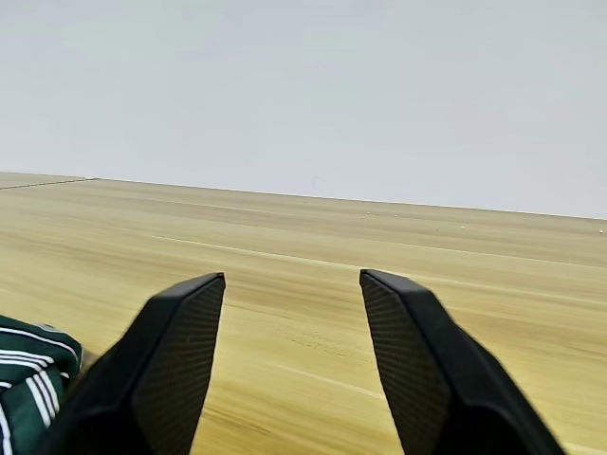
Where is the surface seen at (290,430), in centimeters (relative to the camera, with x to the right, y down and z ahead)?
(-0.6, 9.9, 15.3)

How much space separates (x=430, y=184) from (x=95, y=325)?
1.767ft

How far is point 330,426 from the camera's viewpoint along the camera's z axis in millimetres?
155

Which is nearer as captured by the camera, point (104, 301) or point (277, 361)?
point (277, 361)

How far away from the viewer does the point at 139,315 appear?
0.216ft

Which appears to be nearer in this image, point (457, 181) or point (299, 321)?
point (299, 321)

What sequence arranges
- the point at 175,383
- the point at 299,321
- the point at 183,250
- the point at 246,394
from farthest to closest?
1. the point at 183,250
2. the point at 299,321
3. the point at 246,394
4. the point at 175,383

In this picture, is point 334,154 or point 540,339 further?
point 334,154

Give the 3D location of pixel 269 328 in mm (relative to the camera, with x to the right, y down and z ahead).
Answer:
(-26, 67, 230)

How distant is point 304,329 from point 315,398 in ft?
0.20

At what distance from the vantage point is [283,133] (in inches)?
23.40

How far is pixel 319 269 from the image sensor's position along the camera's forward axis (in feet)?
1.04

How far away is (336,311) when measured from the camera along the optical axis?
0.25 meters

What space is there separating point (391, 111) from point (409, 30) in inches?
4.62

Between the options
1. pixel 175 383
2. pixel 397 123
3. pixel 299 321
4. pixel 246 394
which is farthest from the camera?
pixel 397 123

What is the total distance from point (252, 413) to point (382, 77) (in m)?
0.53

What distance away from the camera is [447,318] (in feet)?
0.22

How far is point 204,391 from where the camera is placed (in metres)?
0.08

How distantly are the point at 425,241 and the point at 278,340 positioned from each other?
0.28m

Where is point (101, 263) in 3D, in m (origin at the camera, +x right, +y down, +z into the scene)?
(-0.229, 0.021, 0.329)

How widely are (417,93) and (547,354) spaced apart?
0.44 metres

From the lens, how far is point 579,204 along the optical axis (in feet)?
1.57

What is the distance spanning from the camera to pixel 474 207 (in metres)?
0.53
